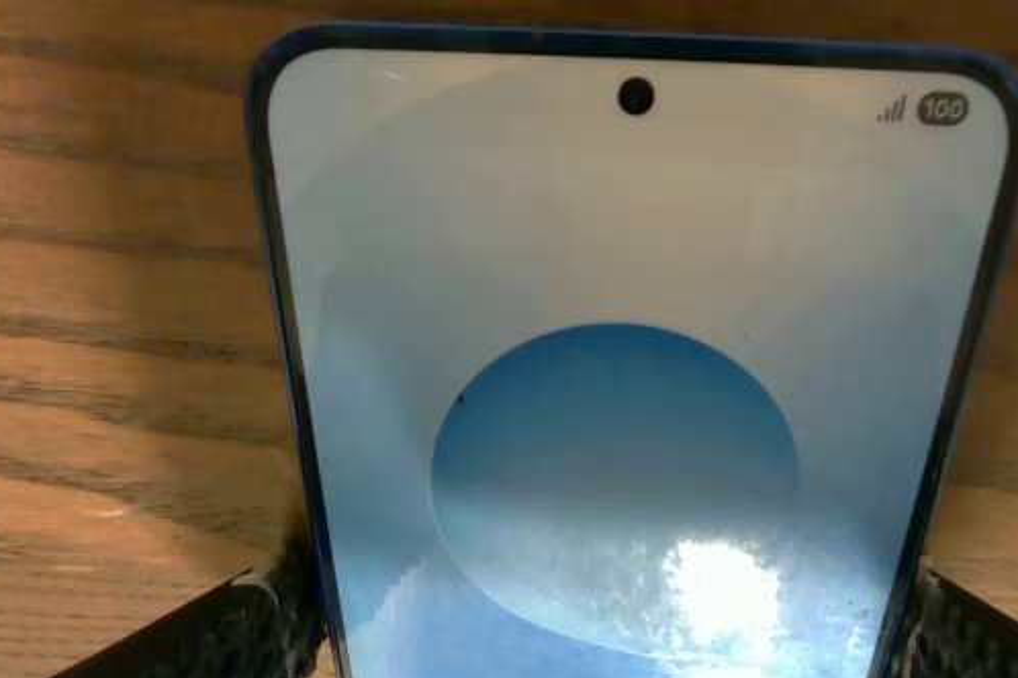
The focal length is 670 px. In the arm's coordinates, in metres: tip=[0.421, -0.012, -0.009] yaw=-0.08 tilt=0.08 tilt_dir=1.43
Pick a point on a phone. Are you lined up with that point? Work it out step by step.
Phone: pixel (634, 244)
Where the gripper would land: (595, 603)
Error right in the image ≈ 0.004 m
Error up in the image ≈ 0.053 m
Image right, in the arm's axes = (cos(yaw), sin(yaw)) = (cos(-0.08), sin(-0.08)) = (0.997, -0.080)
Image up, in the arm's axes = (-sin(yaw), cos(yaw)) = (0.080, 0.997)
Move = error right × image right + error up × image up = 0.004 × (0.997, -0.080) + 0.053 × (0.080, 0.997) = (0.008, 0.053) m
New position = tip + move = (0.421, -0.012) + (0.008, 0.053) = (0.429, 0.041) m
Distance to move = √(0.008² + 0.053²) = 0.054 m
Lined up (within 0.02 m)? 0.054 ≥ 0.02, so no
